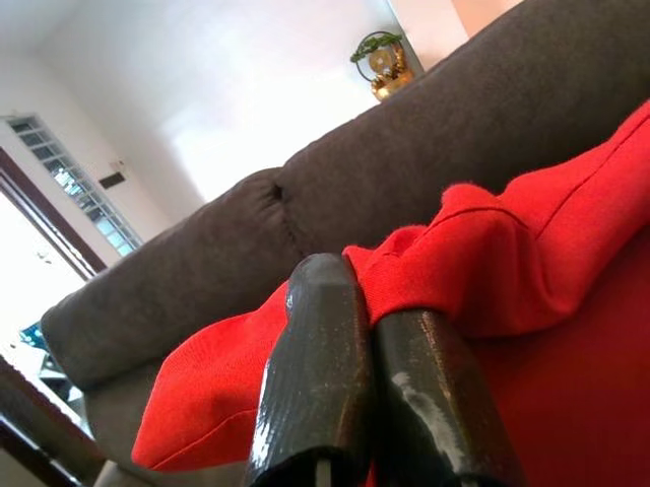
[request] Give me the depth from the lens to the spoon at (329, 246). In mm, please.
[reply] I can't find the spoon in this picture.
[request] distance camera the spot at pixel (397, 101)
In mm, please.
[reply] Approximately 573 millimetres
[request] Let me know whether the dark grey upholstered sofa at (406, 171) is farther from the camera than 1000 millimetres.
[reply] No
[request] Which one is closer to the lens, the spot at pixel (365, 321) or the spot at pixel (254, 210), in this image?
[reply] The spot at pixel (365, 321)
